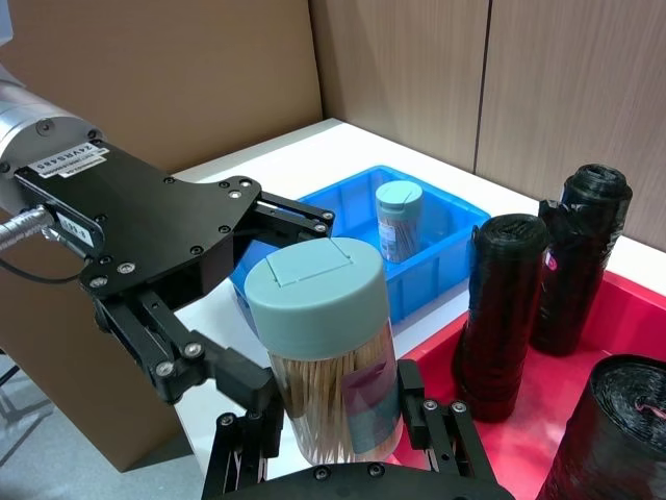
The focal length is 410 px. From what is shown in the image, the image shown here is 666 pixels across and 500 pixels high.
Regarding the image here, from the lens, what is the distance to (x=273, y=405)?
14.2 cm

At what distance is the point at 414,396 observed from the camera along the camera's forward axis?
0.14 meters

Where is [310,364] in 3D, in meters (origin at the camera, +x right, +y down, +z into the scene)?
(-0.006, 0.035, 0.126)

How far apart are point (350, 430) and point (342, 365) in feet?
0.09

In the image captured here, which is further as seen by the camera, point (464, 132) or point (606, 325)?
point (464, 132)

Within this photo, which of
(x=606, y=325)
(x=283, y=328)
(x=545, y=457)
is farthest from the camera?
(x=606, y=325)

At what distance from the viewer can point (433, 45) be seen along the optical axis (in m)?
0.58

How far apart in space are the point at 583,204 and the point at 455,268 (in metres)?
0.16

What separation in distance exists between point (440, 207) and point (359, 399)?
0.35m

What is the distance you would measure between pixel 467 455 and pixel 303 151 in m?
0.68

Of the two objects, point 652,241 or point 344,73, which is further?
point 344,73

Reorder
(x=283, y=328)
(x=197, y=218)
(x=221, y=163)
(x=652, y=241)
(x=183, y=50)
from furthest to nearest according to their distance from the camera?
1. (x=221, y=163)
2. (x=183, y=50)
3. (x=652, y=241)
4. (x=197, y=218)
5. (x=283, y=328)

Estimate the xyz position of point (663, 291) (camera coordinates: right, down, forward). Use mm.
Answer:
(323, 39, 395)

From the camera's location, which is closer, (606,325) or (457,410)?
(457,410)

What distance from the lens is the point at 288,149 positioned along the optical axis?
2.520ft

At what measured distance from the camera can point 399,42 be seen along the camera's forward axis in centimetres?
62.8

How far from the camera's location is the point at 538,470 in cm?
28.0

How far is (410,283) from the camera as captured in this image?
0.38m

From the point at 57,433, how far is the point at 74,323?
0.56 m

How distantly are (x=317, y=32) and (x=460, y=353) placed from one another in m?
0.70

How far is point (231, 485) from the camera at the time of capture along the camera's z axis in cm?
12.2

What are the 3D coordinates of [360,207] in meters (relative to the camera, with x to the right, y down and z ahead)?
(0.037, -0.054, 0.521)

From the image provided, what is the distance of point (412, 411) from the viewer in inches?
5.49
